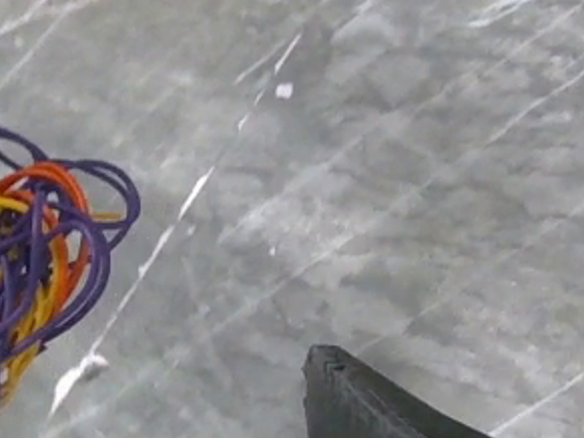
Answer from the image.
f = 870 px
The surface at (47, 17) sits 41 cm from the camera.
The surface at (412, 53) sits 31 cm from the camera.
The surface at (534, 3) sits 29 cm from the camera.
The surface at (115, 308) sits 33 cm from the camera.
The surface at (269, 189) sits 31 cm from the camera.
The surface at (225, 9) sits 35 cm from the camera.
